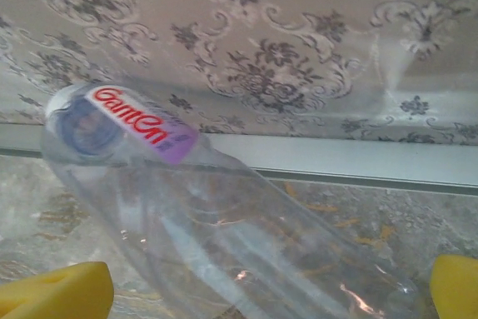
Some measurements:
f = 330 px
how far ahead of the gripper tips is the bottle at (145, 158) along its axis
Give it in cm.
4.5 cm
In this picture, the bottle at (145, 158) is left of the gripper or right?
left
